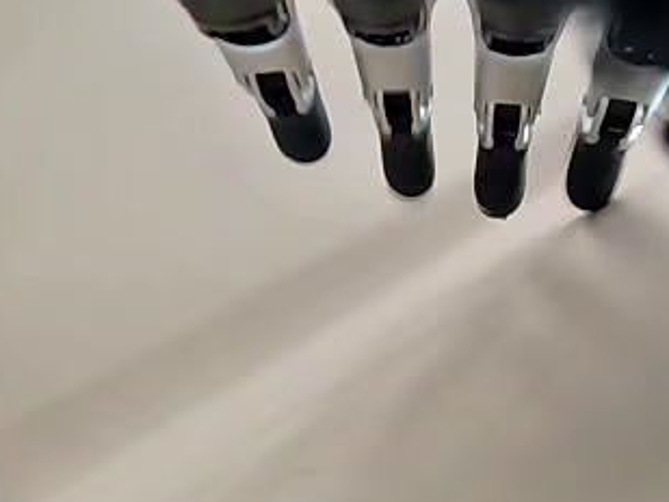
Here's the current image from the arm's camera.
**So which is further, the spot at (271, 76) or the spot at (557, 20)?**
The spot at (271, 76)

**If you stretched a string from the spot at (557, 20) straight to the spot at (414, 174), how long would it be? Measure in centimetres. No need to be exact.**
8 cm

**Less than 7 cm from the camera: is that where the spot at (427, 42) is? (Y/N)**
N

